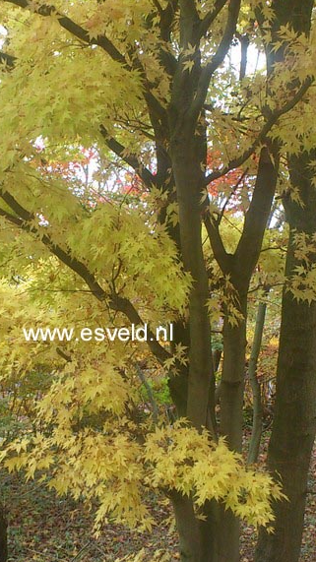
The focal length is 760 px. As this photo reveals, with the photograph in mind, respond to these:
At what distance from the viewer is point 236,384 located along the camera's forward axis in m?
4.38

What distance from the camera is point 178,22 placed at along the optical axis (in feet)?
12.7

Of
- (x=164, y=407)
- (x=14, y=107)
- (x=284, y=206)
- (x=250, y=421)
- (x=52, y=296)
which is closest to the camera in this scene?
(x=14, y=107)

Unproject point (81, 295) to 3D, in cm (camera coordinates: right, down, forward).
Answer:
(-39, 8, 387)

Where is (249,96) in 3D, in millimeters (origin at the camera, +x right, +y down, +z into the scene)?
(462, -936, 3996)

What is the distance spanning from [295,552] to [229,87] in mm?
2920

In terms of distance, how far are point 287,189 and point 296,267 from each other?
494mm

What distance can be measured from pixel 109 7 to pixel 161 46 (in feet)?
1.51

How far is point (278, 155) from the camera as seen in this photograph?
161 inches

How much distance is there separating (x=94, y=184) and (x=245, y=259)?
108cm

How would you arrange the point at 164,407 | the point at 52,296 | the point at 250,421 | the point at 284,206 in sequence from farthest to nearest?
the point at 250,421 > the point at 164,407 > the point at 284,206 > the point at 52,296

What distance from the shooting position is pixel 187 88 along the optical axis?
3.74m

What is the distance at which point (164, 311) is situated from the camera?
391cm

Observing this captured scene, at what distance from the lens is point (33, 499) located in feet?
27.8

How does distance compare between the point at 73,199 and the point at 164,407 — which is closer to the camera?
the point at 73,199

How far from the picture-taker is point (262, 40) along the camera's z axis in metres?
4.18

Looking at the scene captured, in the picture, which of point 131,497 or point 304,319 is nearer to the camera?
point 131,497

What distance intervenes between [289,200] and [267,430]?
22.9 feet

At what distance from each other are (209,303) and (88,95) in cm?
136

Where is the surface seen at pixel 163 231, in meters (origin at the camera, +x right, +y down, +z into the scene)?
(0.03, -0.23, 3.67)

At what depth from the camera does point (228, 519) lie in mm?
4325

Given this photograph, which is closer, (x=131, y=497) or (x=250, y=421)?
(x=131, y=497)

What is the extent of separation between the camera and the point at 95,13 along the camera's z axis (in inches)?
131
